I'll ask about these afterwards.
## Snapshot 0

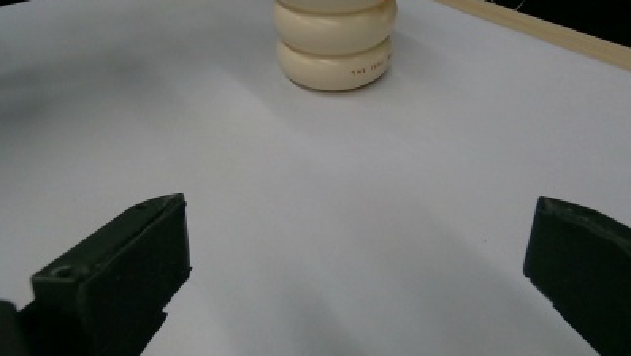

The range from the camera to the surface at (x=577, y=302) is 2.9 in.
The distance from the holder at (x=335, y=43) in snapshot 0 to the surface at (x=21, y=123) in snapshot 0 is 10.5 in.
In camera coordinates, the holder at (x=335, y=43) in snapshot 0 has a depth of 10.1 in.
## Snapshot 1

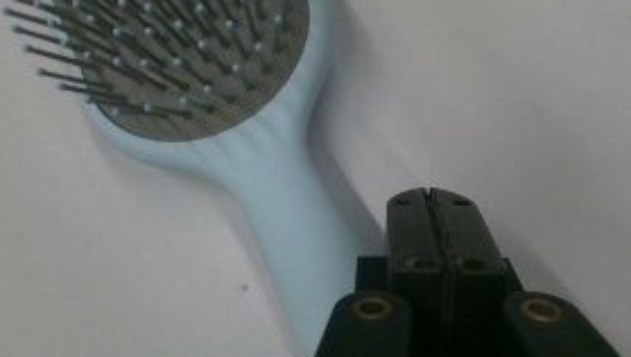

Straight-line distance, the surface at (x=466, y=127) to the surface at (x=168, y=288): 3.5 in.
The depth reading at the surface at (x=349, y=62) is 5.6 in.
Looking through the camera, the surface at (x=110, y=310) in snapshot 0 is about 2.5 in away.
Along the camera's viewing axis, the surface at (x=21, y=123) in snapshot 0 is 11.4 in out.
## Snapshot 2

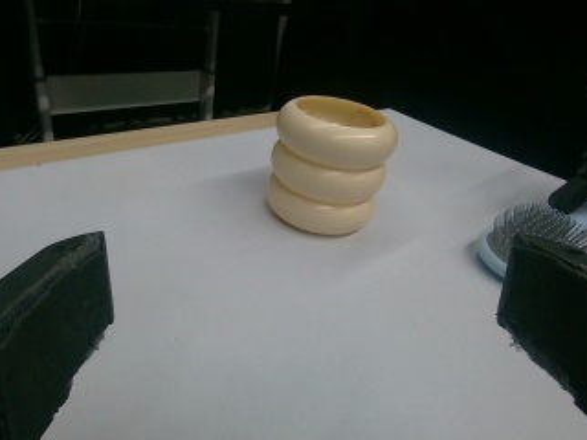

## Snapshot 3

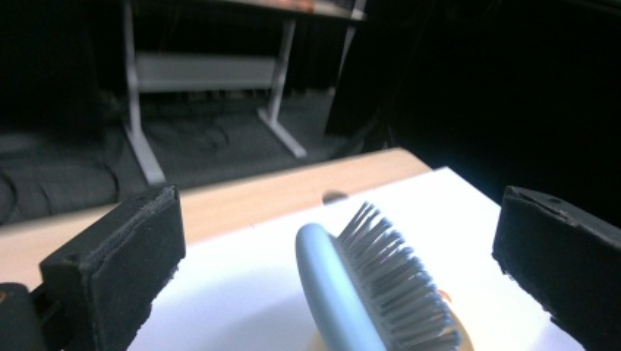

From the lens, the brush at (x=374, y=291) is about 3.9 in away.
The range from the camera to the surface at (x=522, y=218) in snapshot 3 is 3.2 in.
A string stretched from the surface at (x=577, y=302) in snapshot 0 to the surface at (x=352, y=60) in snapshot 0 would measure 9.1 in.
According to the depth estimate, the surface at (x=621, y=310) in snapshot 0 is 2.5 in from the camera.
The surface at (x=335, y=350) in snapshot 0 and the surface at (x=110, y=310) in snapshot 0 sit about 4.6 in from each other.
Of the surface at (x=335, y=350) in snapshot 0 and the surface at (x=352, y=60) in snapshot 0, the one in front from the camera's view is the surface at (x=335, y=350) in snapshot 0.
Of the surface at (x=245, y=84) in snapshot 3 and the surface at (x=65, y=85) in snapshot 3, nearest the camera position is the surface at (x=65, y=85) in snapshot 3.
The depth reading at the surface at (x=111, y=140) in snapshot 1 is 5.4 in.
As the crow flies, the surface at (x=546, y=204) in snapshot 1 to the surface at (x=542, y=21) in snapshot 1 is 2.2 in.
